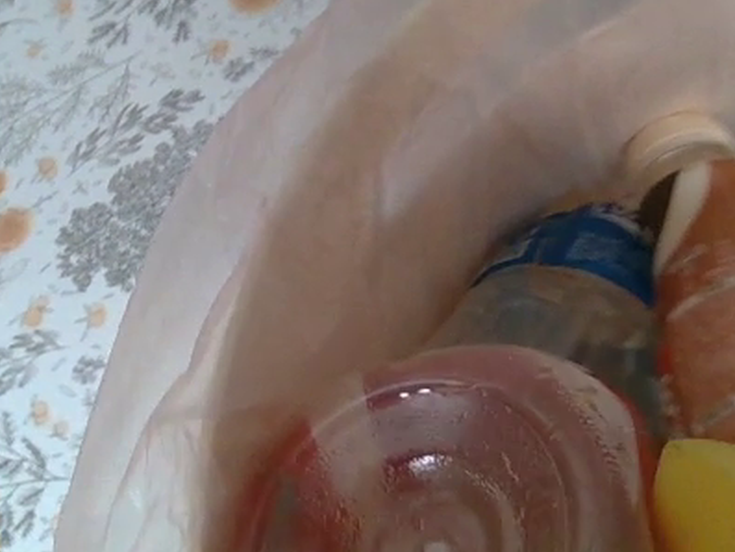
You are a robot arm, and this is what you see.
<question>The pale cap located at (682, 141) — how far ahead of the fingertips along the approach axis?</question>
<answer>13 cm</answer>
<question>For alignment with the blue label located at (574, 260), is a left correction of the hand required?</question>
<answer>No</answer>
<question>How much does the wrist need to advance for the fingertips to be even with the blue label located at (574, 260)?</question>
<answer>10 cm</answer>
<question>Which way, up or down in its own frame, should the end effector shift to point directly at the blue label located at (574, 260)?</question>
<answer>Down</answer>
